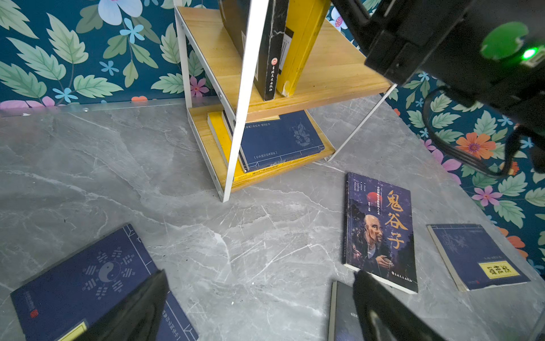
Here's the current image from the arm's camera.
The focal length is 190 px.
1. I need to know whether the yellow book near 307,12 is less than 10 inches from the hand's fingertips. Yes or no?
Yes
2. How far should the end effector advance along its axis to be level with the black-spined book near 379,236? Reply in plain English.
The approach depth from the fingertips to the black-spined book near 379,236 is about 231 millimeters.
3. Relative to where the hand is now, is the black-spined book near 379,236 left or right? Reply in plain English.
With respect to the fingers, the black-spined book near 379,236 is located on the right.
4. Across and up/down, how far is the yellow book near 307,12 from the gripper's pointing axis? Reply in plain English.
The sideways and vertical offset from the gripper's axis to the yellow book near 307,12 is 41 millimeters right and 128 millimeters up.
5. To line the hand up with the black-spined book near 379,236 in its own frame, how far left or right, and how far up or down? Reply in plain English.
The alignment correction needed for the black-spined book near 379,236 in the gripper's own frame is 248 millimeters right and 198 millimeters down.
